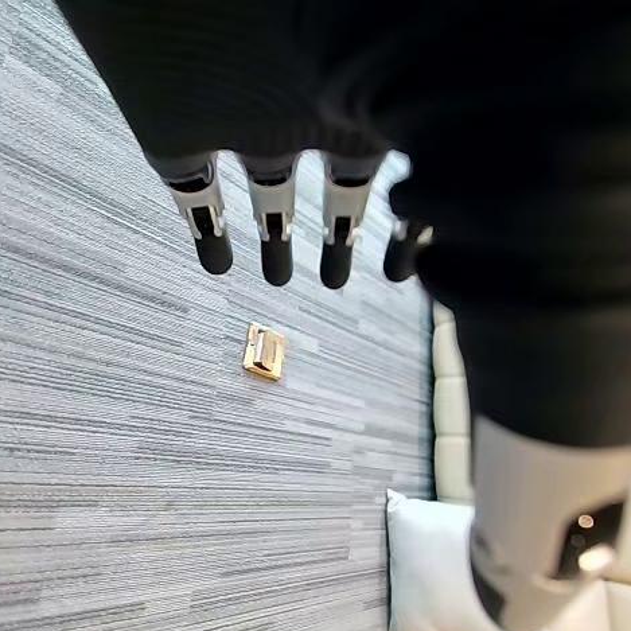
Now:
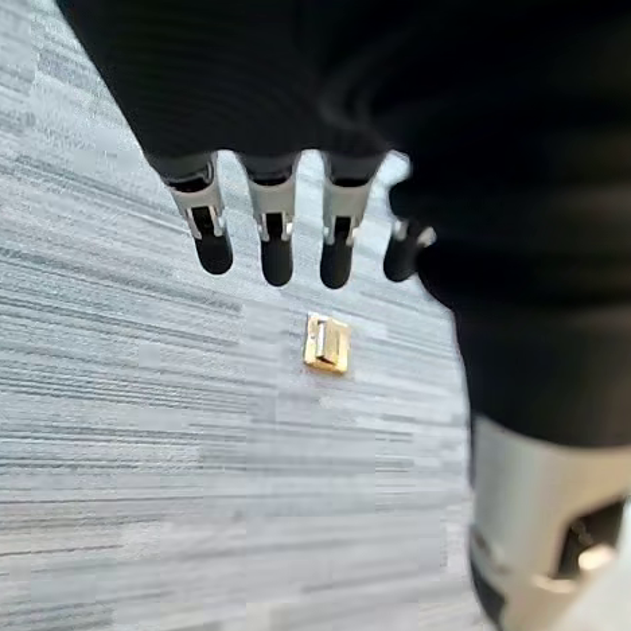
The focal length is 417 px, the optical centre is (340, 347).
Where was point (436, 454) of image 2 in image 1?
[349, 458]
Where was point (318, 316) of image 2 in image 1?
[258, 326]
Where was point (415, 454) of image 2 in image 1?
[331, 456]
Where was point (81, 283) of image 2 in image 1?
[33, 269]
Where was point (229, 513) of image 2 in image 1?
[159, 502]
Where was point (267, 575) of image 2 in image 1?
[190, 561]
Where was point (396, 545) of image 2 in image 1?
[308, 537]
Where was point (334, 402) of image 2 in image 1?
[266, 406]
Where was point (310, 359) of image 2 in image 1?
[248, 364]
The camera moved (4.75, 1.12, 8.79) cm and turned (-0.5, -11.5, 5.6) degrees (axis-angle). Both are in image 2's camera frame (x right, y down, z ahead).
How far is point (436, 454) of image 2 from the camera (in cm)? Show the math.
Match in image 1: (349, 458)
Lens distortion: small
Without the rotation = (349, 458) rotated by (0.5, 11.5, -5.6) degrees = (445, 452)
Disparity in x = 445 - 436 = 9 px, too small to triangulate
Estimated depth ~ 102.8 cm
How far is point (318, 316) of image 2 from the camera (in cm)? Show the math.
Match in image 1: (258, 326)
Lens distortion: small
Without the rotation = (258, 326) rotated by (0.5, 11.5, -5.6) degrees = (341, 327)
Disparity in x = 341 - 318 = 23 px
Pixels from centre = 341 - 340 = 1 px
Depth = (focal length * move right - pixels from centre * move ahead) / disparity = (417 * 4.75 - 1 * 8.79) / 23 = (1980.75 - 8.79) / 23 = 1971.96 / 23 = 85.7 cm
